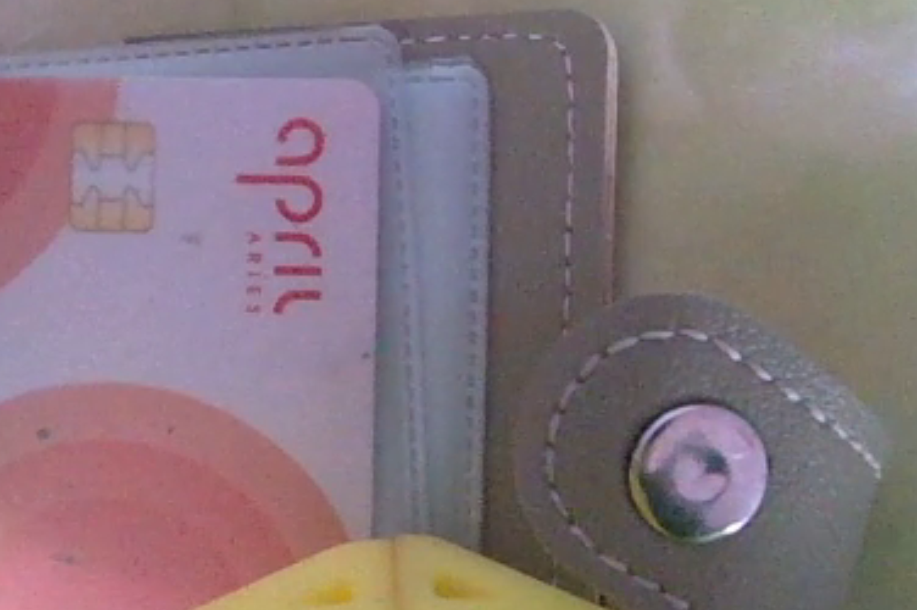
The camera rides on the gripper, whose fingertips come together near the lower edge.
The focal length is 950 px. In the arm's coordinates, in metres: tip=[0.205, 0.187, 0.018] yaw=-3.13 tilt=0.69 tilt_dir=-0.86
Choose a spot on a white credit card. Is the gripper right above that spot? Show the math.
White credit card: at (140, 264)
Where the gripper would land: (432, 566)
Gap right in the image ≈ -0.023 m
Gap up in the image ≈ 0.033 m
Image right, in the arm's axes = (cos(yaw), sin(yaw)) = (cos(-3.13), sin(-3.13)) = (-1.000, -0.012)
Image up, in the arm's axes = (-sin(yaw), cos(yaw)) = (0.012, -1.000)
Move = gap right * image right + gap up * image up = -0.023 * (-1.000, -0.012) + 0.033 * (0.012, -1.000) = (0.023, -0.033) m
Target = tip + move = (0.205, 0.187) + (0.023, -0.033) = (0.228, 0.154) m
Length of the move = sqrt(0.023^2 + (-0.033)^2) = 0.040 m
Lined up (within 0.02 m)? 0.040 >= 0.02, so no
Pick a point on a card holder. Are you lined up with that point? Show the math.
Card holder: at (554, 152)
Where the gripper would land: (432, 566)
Gap right in the image ≈ 0.016 m
Gap up in the image ≈ 0.043 m
Image right, in the arm's axes = (cos(yaw), sin(yaw)) = (cos(-3.13), sin(-3.13)) = (-1.000, -0.012)
Image up, in the arm's axes = (-sin(yaw), cos(yaw)) = (0.012, -1.000)
Move = gap right * image right + gap up * image up = 0.016 * (-1.000, -0.012) + 0.043 * (0.012, -1.000) = (-0.015, -0.043) m
Target = tip + move = (0.205, 0.187) + (-0.015, -0.043) = (0.190, 0.144) m
Length of the move = sqrt((-0.015)^2 + (-0.043)^2) = 0.046 m
Lined up (within 0.02 m)? 0.046 >= 0.02, so no
